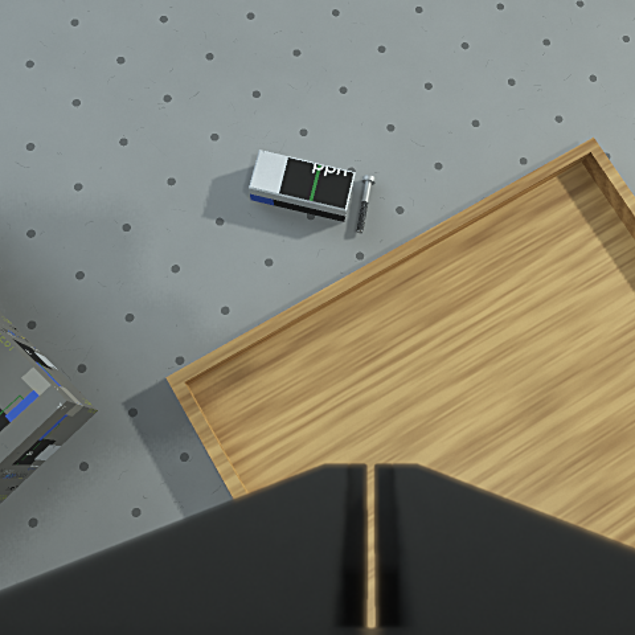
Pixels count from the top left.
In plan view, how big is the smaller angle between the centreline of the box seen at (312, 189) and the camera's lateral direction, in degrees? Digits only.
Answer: 13
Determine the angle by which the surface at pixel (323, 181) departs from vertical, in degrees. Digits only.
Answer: 90
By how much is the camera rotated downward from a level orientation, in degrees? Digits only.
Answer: 78
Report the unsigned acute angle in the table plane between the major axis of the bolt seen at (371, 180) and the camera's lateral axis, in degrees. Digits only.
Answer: 80
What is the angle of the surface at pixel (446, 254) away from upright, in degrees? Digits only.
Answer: 90
